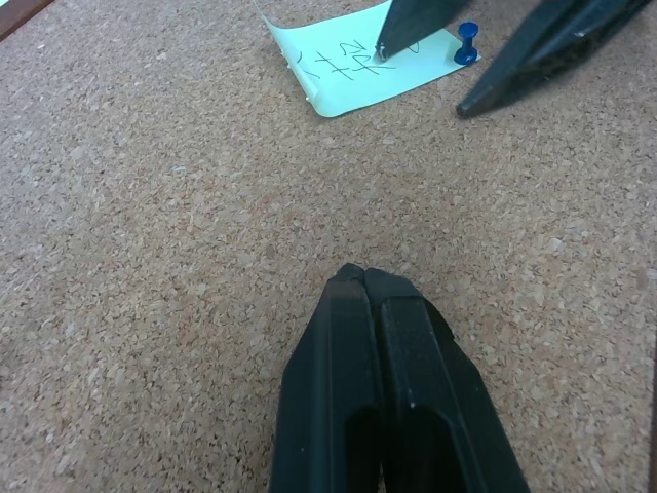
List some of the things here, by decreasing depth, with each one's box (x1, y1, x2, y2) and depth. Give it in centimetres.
- light green sticky note: [263, 1, 463, 117]; 14.8 cm
- blue push pin: [454, 22, 478, 66]; 13.9 cm

